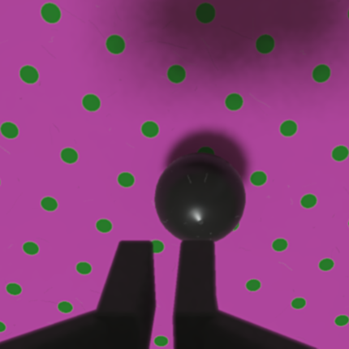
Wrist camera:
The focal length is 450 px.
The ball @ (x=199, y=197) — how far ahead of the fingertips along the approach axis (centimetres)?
around 7.5 cm
